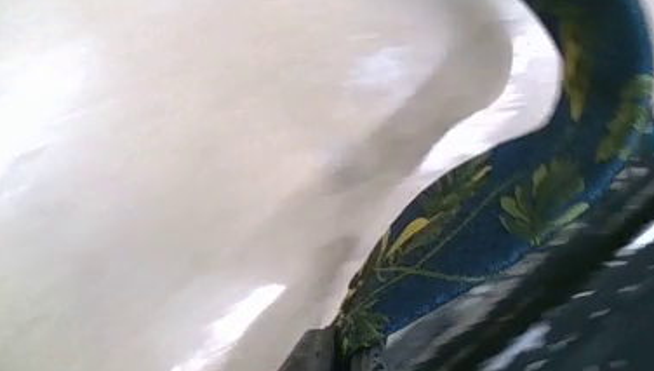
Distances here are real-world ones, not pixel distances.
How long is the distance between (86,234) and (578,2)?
12.1 centimetres

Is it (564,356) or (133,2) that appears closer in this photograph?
(133,2)

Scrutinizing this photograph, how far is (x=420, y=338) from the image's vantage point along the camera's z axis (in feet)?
0.628

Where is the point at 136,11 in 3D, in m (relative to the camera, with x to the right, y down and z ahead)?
(-0.040, -0.037, 0.164)

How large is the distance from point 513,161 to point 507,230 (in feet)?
0.061

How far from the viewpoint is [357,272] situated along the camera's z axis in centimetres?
17.7

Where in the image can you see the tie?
(588,46)

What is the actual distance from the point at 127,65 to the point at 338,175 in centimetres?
5.2

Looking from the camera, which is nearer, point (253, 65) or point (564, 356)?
point (253, 65)

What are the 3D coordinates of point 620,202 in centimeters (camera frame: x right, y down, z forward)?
(7.4, 0.4, 18.5)

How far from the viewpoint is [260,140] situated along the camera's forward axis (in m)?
0.173

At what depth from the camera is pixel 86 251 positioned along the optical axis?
0.581 ft

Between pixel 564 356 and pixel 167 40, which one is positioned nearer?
pixel 167 40

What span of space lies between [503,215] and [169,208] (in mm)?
76

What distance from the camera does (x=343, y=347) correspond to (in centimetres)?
13.0

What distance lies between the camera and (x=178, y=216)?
0.176 m

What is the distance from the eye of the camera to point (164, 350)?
0.185 meters

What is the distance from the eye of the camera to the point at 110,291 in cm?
18.0
